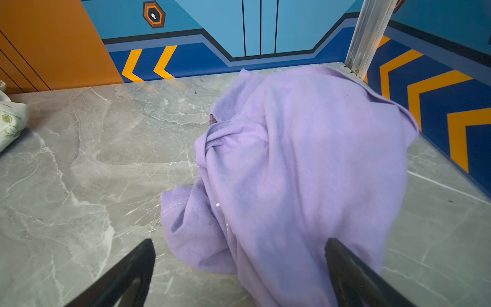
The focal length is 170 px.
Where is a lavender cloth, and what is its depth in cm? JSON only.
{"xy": [300, 148], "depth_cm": 16.5}
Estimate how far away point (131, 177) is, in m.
0.218
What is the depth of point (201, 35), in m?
0.389
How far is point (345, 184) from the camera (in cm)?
13.4
